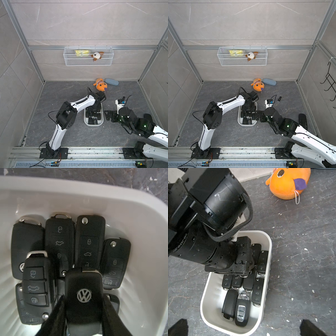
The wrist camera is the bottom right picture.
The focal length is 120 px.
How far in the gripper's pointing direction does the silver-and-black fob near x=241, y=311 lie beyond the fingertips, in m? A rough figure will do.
0.15 m ahead.

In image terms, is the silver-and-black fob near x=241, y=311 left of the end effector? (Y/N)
Y.

